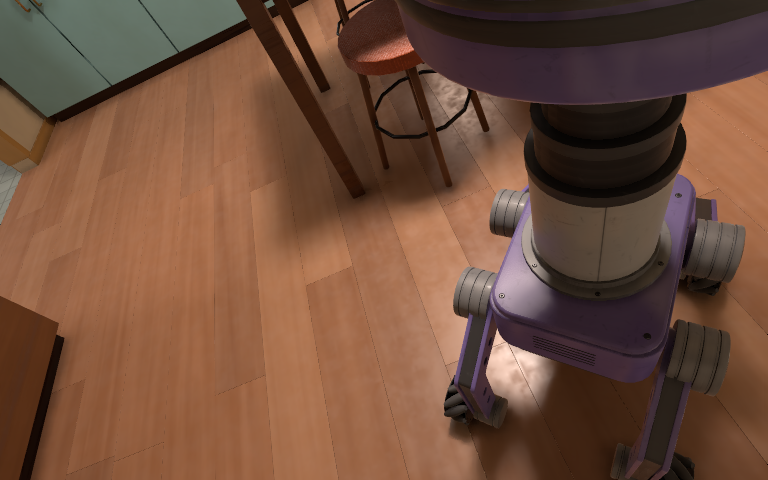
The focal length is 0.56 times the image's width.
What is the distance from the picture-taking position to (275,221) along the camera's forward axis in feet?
4.879

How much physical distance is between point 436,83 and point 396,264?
78.1cm

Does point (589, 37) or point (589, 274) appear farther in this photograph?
point (589, 274)

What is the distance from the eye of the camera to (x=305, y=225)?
56.29 inches

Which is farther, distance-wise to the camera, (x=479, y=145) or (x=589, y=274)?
(x=479, y=145)

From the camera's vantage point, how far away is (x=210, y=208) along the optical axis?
64.70 inches

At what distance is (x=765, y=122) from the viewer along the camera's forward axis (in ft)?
3.634

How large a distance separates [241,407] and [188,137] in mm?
1349

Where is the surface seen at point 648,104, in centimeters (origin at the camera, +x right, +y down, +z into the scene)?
(23.3, -11.9, 38.7)

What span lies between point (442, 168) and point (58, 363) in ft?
4.542

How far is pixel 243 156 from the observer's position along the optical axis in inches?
69.55

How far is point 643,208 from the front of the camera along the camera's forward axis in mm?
470

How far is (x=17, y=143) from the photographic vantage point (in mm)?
2251

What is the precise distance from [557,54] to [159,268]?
158.4cm

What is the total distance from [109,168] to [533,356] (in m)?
2.046

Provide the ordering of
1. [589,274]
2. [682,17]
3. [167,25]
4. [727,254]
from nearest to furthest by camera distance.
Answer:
[682,17]
[589,274]
[727,254]
[167,25]

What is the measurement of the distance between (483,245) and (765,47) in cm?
95.5

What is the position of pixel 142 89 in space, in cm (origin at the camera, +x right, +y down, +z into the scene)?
(-135.1, -84.2, 245.8)

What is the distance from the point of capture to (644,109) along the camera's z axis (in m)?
0.390

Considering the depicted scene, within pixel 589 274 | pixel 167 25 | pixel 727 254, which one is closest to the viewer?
pixel 589 274

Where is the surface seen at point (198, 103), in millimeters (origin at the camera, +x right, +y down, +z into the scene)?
(-907, -667, 2148)

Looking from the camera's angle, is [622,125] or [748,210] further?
[748,210]

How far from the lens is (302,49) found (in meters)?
1.688
